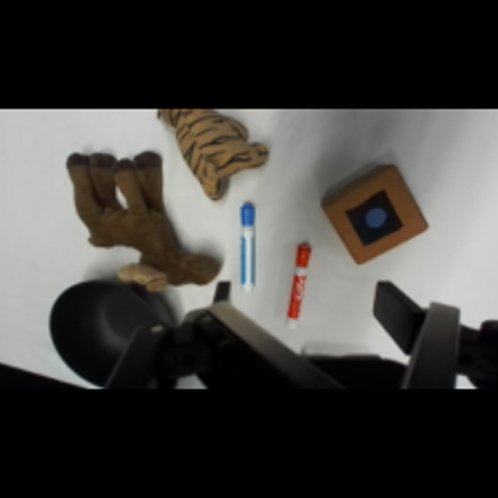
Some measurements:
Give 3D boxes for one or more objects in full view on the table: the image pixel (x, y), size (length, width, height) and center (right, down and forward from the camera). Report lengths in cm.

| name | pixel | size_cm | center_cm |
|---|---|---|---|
| brown plush animal | [214, 147] | [11.9, 7.7, 7.7] | [-4.2, -12.8, 30.7] |
| brown plush animal | [145, 227] | [22.2, 12.9, 5.8] | [-14.7, -3.6, 35.7] |
| red marker | [303, 252] | [12.0, 2.0, 1.9] | [6.9, 5.1, 37.1] |

